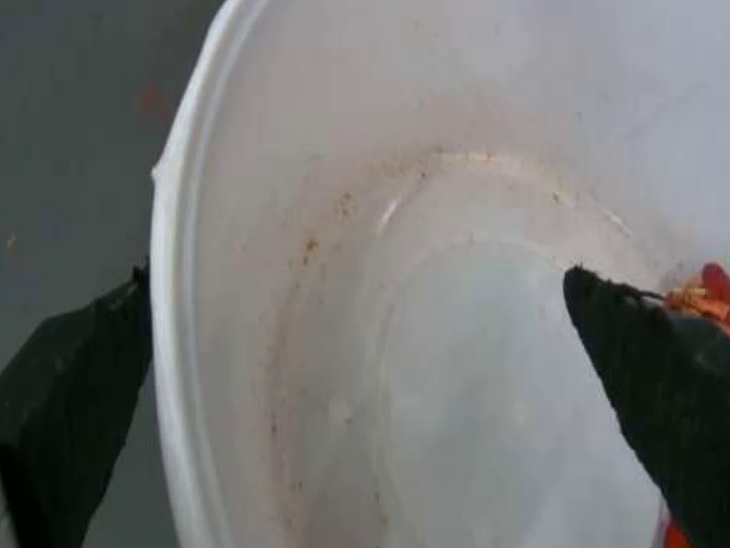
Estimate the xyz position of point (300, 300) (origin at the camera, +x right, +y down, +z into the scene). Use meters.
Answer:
(-0.025, 0.008, 0.187)

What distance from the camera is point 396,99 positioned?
0.658ft

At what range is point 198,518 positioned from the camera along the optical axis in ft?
0.237

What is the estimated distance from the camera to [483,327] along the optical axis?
20.6cm

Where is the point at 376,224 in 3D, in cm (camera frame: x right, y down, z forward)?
(0.4, -1.6, 21.0)

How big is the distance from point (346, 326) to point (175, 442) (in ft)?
0.391

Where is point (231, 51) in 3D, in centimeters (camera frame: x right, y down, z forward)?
(-3.2, -3.9, 11.4)

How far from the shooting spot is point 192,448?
0.076 metres

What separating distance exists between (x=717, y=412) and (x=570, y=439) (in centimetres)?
11.5

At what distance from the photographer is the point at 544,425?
7.73 inches

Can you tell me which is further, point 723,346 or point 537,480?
point 537,480

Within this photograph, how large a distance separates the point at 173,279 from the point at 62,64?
0.198 meters

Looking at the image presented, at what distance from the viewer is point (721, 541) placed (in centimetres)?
8.6

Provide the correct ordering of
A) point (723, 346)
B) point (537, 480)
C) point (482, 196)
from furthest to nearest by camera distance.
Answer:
point (482, 196) → point (537, 480) → point (723, 346)

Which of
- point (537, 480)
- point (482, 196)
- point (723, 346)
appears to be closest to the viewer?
point (723, 346)

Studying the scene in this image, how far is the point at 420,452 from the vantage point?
18.3cm

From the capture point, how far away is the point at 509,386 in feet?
0.654

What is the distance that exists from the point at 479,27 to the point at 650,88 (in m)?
0.069

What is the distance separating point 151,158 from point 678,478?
0.695ft

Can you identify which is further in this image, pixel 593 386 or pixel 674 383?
pixel 593 386

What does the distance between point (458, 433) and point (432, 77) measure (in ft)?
0.351

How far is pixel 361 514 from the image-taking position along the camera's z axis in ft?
0.563

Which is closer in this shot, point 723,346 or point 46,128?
point 723,346
